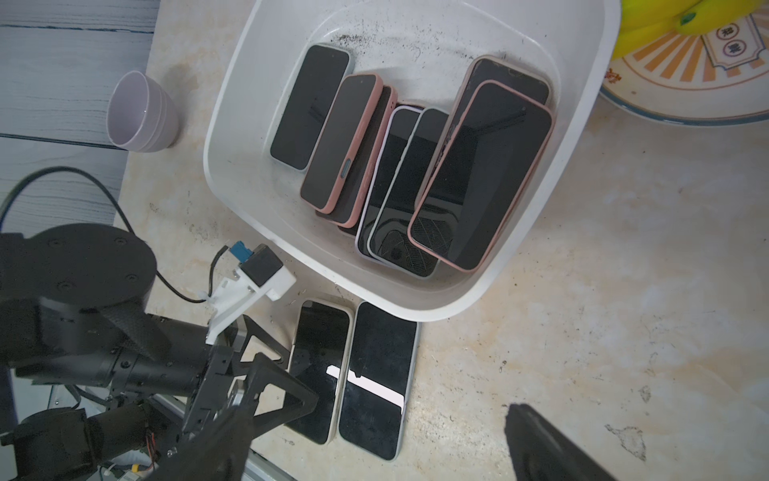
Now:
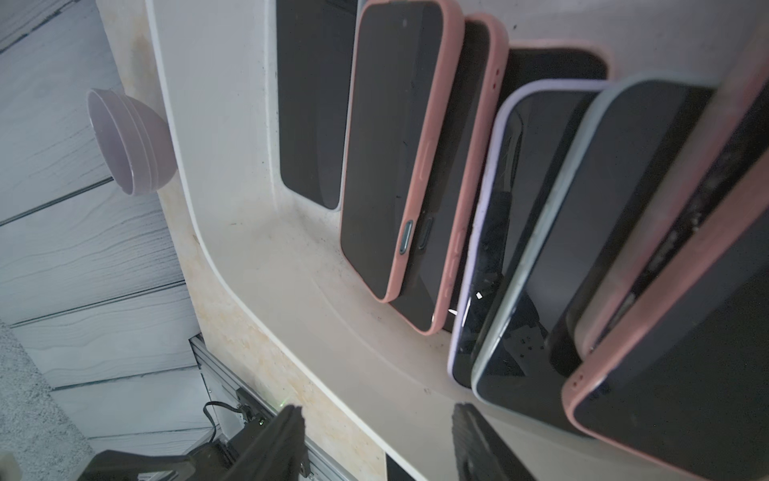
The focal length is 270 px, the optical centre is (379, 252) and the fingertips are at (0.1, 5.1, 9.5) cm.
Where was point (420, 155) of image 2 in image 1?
[359, 128]
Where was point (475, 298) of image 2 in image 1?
[372, 195]
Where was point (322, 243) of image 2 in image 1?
[285, 197]
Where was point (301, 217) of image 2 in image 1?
[274, 180]
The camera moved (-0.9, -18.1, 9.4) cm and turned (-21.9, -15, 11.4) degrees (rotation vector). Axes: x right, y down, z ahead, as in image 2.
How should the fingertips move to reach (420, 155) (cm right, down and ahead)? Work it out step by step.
Same point in image 1: (359, 128)
Lens distortion: small, but non-square pixels can throw off triangulation
Depth ≈ 14.5 cm
Right of the camera ≈ 2.2 cm
Down from the camera ≈ -4.9 cm
Offset = (right, down, depth) − fingertips = (2.2, -4.9, 14.5) − (0.1, 5.1, 9.5) = (2.1, -10.0, 5.0) cm
Between the fingers? no
